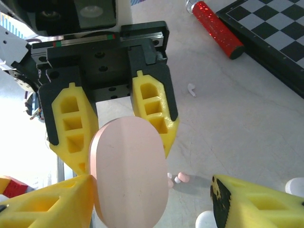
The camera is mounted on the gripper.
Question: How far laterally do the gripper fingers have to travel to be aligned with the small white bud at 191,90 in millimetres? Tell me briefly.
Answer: About 91 millimeters right, I think.

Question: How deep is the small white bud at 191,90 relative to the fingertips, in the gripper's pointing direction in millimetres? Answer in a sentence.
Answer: It's 336 millimeters.

